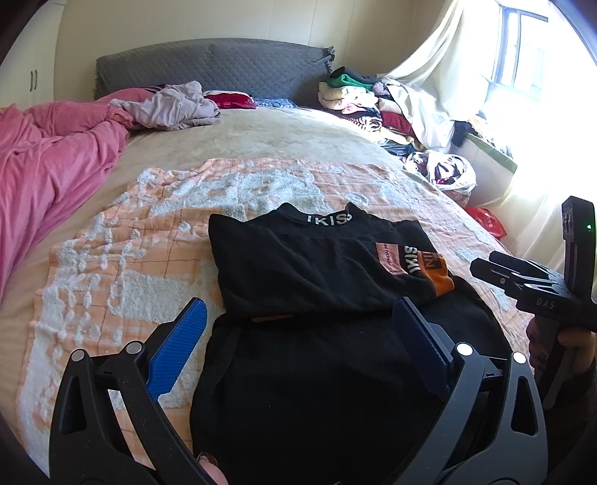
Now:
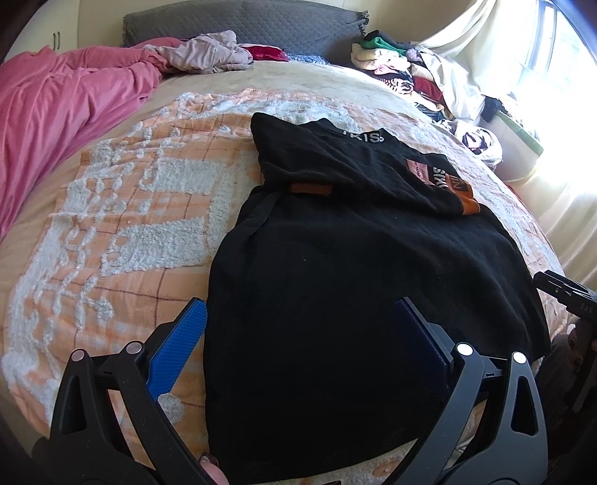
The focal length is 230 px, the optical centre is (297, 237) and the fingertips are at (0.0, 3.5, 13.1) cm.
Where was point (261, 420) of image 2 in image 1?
out of view
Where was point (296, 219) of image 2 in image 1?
[260, 360]
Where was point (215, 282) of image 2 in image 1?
[195, 433]
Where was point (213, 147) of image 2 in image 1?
[173, 257]
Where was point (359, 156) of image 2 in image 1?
[324, 256]
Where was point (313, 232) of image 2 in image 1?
[277, 376]
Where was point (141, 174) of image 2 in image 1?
[108, 292]
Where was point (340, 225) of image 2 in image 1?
[304, 363]
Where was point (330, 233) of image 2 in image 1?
[293, 375]
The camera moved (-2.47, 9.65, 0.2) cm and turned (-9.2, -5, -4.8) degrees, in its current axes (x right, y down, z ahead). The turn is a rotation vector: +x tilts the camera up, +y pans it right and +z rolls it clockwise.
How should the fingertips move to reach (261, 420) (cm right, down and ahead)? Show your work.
Match in image 1: out of view, so can't triangulate
Depth ≈ 10.4 cm
Right of the camera ≈ -2.1 cm
Down from the camera ≈ 10.9 cm
From the fingertips = (right, down, depth) − fingertips = (-2.1, 10.9, 10.4) − (0.0, 3.5, 13.1) = (-2.1, 7.4, -2.7) cm
Is that point where the fingertips would close? no
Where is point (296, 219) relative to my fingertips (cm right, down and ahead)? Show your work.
Match in image 1: (260, 360)
Lens distortion: too large to triangulate
Depth ≈ 20.7 cm
Right of the camera = (x − centre x) × depth ÷ focal length = (296 − 297) × 20.7 ÷ 230 = -0.1 cm
Down from the camera = (y − centre y) × depth ÷ focal length = (219 − 237) × 20.7 ÷ 230 = -1.6 cm
From the fingertips = (right, down, depth) − fingertips = (-0.1, -1.6, 20.7) − (0.0, 3.5, 13.1) = (-0.1, -5.1, 7.6) cm
Is that point where the fingertips would close? no
